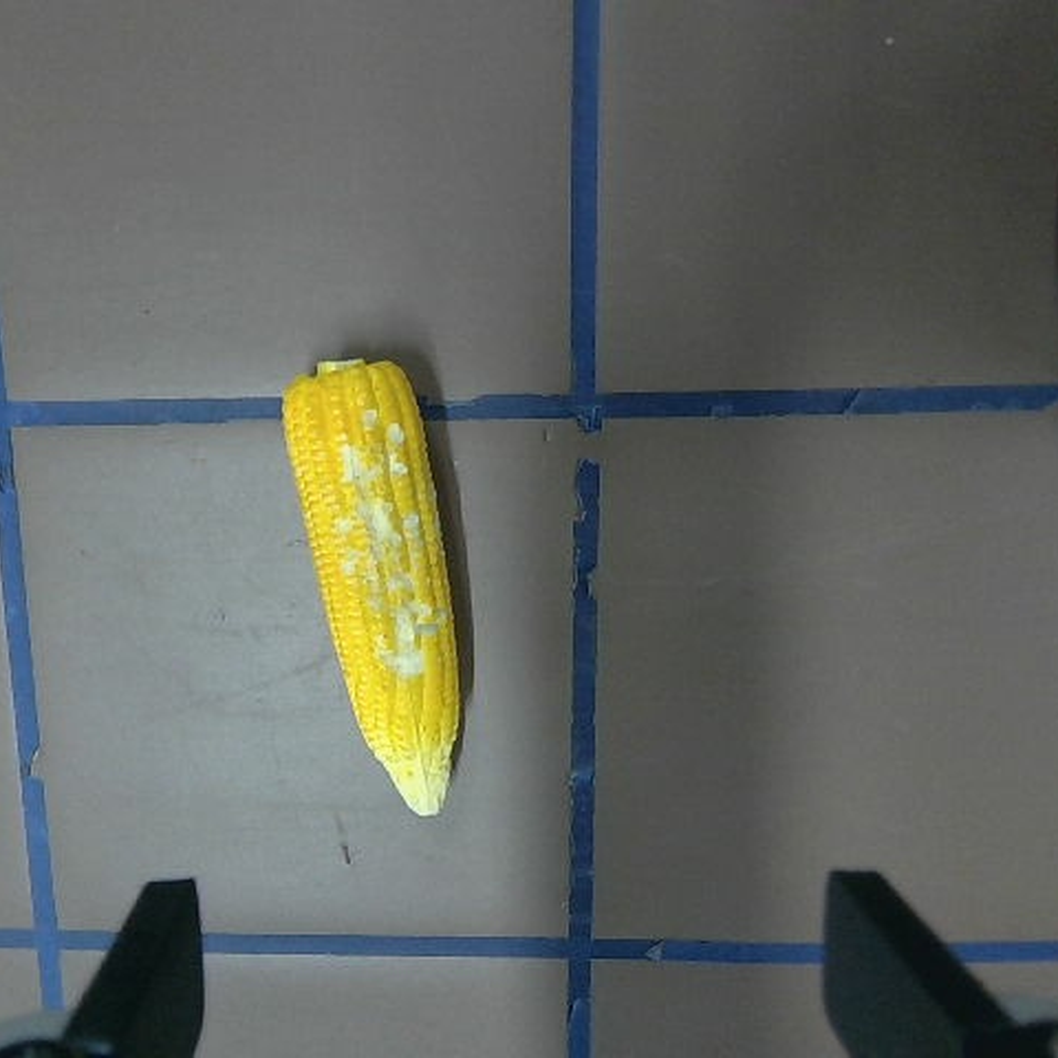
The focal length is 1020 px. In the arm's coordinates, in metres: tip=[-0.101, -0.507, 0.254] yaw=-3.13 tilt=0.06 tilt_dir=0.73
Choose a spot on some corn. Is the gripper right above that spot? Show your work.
Corn: at (353, 424)
Where the gripper would land: (489, 574)
Error right in the image: about -0.048 m
Error up in the image: about 0.065 m
Image right, in the arm's axes = (cos(yaw), sin(yaw)) = (cos(-3.13), sin(-3.13)) = (-1.000, -0.012)
Image up, in the arm's axes = (-sin(yaw), cos(yaw)) = (0.012, -1.000)
Move = error right * image right + error up * image up = -0.048 * (-1.000, -0.012) + 0.065 * (0.012, -1.000) = (0.049, -0.064) m
Goal = tip + move = (-0.101, -0.507) + (0.049, -0.064) = (-0.052, -0.571) m
Length of the move = sqrt(0.049^2 + (-0.064)^2) = 0.081 m
Lined up (within 0.02 m)? 0.081 >= 0.02, so no
